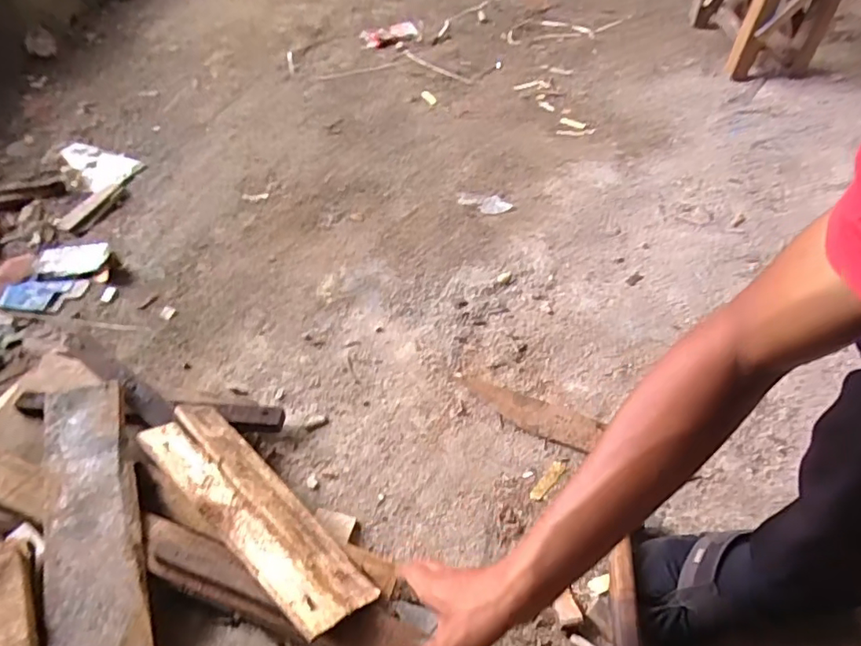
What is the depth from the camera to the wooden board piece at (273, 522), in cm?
57.3
